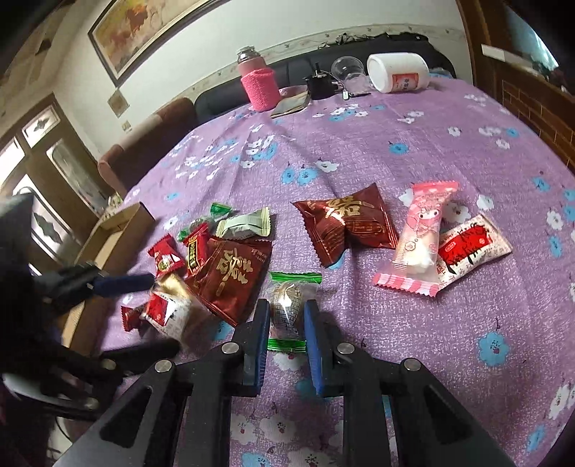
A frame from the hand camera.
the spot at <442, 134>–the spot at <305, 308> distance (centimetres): 25.7
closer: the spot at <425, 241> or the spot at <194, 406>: spot at <194, 406>
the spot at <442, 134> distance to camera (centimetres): 19.0
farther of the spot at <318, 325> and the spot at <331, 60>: spot at <331, 60>
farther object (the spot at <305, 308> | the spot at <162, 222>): spot at <162, 222>
